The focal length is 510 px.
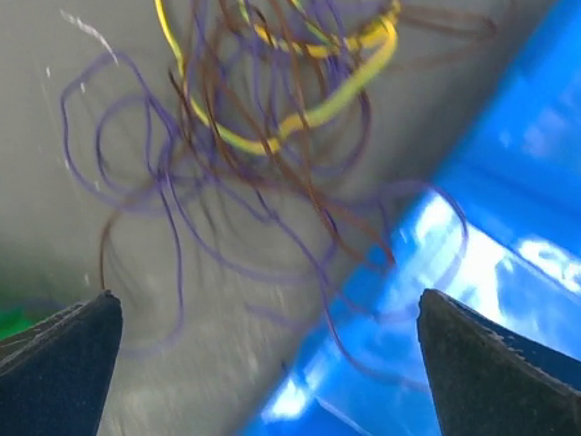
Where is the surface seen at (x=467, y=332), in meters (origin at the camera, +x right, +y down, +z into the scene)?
(0.040, 0.026, 0.113)

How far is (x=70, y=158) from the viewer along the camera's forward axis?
0.903ft

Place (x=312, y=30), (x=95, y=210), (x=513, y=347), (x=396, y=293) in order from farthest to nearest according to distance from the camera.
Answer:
(x=95, y=210) → (x=312, y=30) → (x=396, y=293) → (x=513, y=347)

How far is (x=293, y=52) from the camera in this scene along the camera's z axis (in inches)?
10.18

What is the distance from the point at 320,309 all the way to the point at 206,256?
0.068m

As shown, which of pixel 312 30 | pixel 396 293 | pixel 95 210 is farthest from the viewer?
pixel 95 210

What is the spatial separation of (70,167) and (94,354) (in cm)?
17.9

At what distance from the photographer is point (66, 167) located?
27.6 cm

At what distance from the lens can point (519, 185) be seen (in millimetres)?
176

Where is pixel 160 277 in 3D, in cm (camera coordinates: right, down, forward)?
(-7.3, 3.3, 27.8)

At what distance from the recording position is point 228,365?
0.280m

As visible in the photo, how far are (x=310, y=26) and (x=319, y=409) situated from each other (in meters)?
0.200

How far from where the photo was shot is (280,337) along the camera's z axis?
27.5 cm

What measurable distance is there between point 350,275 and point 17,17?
22.4 centimetres

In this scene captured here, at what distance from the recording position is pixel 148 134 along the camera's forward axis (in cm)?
27.0

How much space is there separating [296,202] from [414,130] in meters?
0.071

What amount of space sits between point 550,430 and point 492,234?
12.4cm

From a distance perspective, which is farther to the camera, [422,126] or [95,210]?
[95,210]

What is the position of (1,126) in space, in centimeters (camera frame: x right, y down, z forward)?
(-16.1, -5.1, 27.7)

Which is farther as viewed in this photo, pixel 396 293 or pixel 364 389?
pixel 364 389

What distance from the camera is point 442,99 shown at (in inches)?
10.03

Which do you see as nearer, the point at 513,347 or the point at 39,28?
the point at 513,347

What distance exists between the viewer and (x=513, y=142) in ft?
0.641
